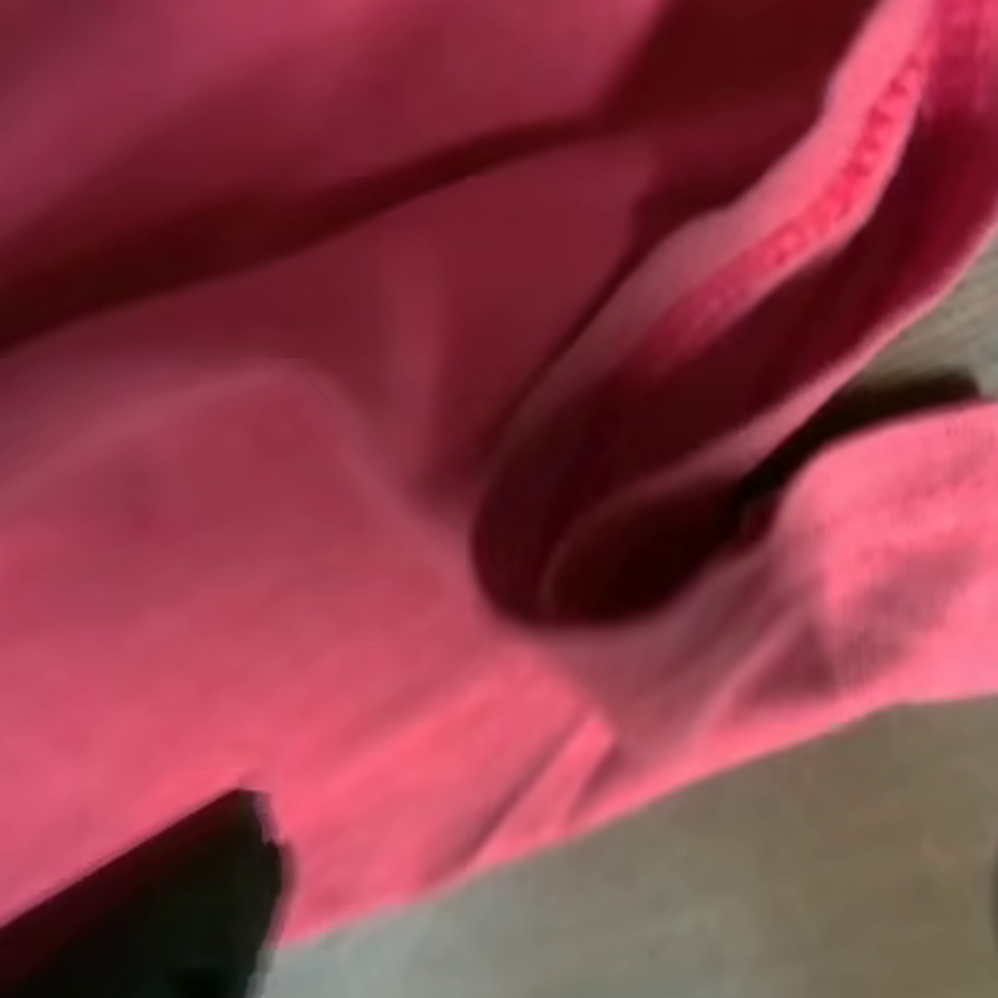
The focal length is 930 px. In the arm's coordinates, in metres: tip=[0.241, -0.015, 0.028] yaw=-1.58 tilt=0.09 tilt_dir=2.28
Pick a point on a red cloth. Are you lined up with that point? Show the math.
Red cloth: at (302, 311)
Going straight down, the gripper lands at: (650, 717)
Gap right in the picture ≈ -0.036 m
Gap up in the picture ≈ 0.048 m
Picture right, in the arm's axes = (cos(yaw), sin(yaw)) = (cos(-1.58), sin(-1.58)) = (-0.009, -1.000)
Picture up, in the arm's axes = (-sin(yaw), cos(yaw)) = (1.000, -0.009)
Move = gap right × picture right + gap up × picture up = -0.036 × (-0.009, -1.000) + 0.048 × (1.000, -0.009) = (0.048, 0.036) m
New position = tip + move = (0.241, -0.015) + (0.048, 0.036) = (0.289, 0.021) m
Length of the move = √(0.048² + 0.036²) = 0.060 m
Lined up (within 0.02 m)? 0.060 ≥ 0.02, so no
